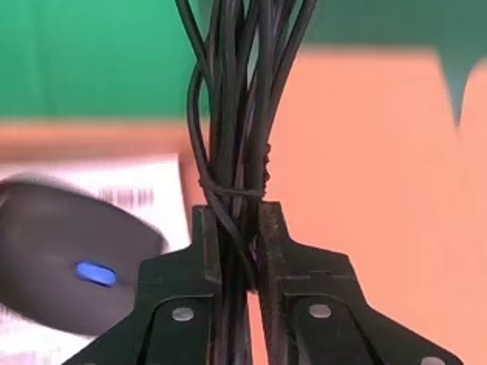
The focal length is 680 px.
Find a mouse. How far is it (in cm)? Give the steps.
Pixel: (57, 248)
Edge pixels: (24, 315), (84, 195)
Span in the image = √((84 − 24)² + (315 − 195)²) = 134 px
Real span ≈ 6.4 cm
Distance from the camera = focal length × real span / span in the image = 680 × 6.4 / 134 = 32.5 cm
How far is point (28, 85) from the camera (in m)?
0.368
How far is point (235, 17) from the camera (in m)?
0.147
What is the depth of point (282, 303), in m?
0.122
